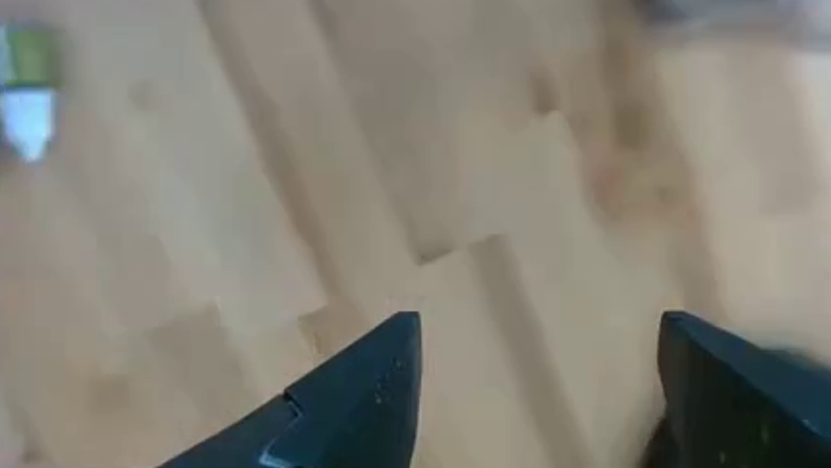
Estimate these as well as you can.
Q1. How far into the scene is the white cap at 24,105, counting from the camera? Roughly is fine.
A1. Approximately 0.23 m.

